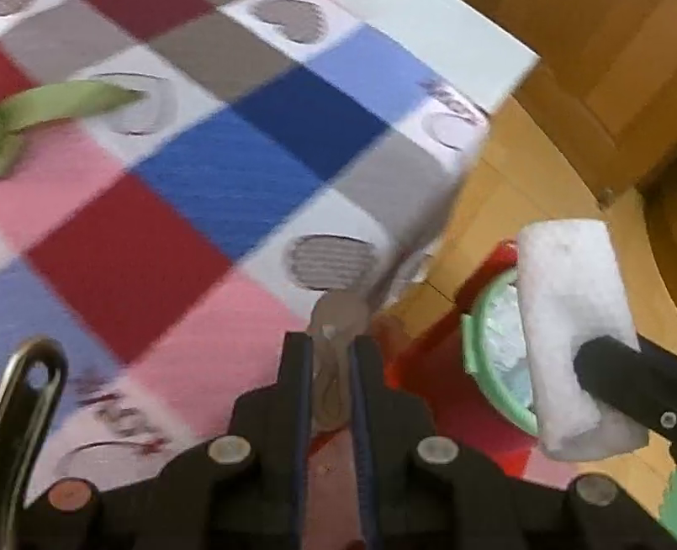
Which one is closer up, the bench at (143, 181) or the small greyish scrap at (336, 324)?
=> The small greyish scrap.
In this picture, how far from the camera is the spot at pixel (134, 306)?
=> 22cm.
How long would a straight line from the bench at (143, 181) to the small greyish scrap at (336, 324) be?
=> 17cm.
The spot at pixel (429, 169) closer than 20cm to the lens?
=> No.
